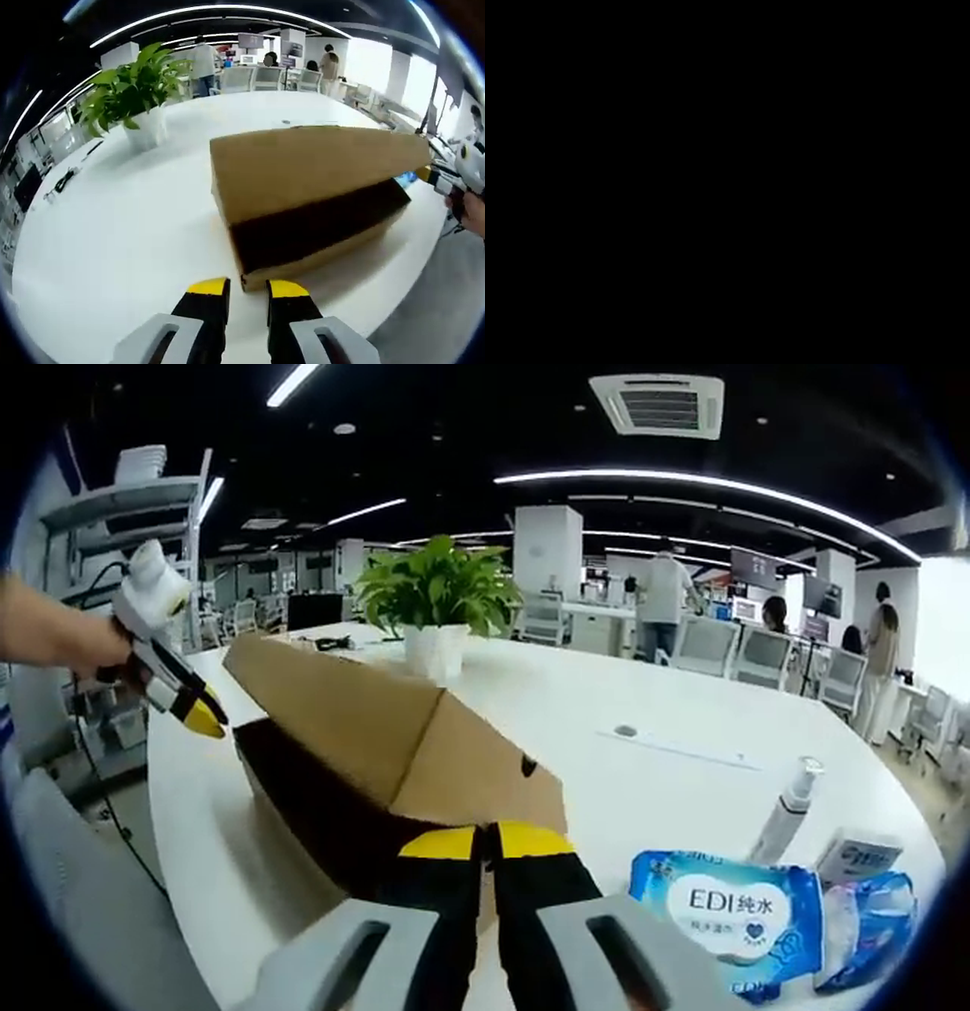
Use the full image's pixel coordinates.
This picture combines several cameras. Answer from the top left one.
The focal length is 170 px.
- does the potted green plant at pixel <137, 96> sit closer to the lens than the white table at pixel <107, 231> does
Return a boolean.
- False
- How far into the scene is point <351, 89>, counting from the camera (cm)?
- It's about 328.9 cm away.
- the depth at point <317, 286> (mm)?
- About 176 mm.
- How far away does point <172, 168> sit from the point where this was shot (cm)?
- Somewhere near 38.2 cm.
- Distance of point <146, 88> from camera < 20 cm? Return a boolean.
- False
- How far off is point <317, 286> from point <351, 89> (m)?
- The distance is about 5.051 m.
